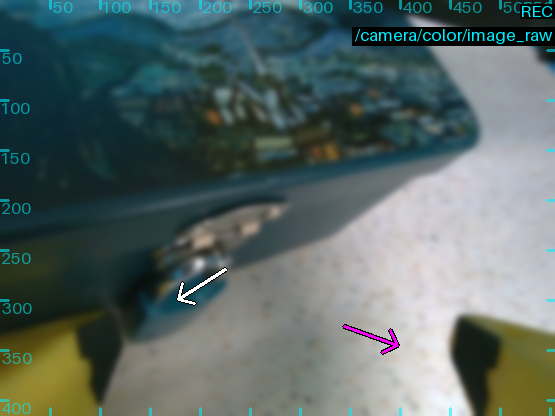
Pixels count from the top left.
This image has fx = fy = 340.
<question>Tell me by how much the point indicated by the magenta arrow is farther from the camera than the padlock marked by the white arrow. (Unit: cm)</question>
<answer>5.5 cm.</answer>
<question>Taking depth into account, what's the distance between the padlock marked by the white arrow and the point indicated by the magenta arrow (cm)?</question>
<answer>10.1 cm.</answer>
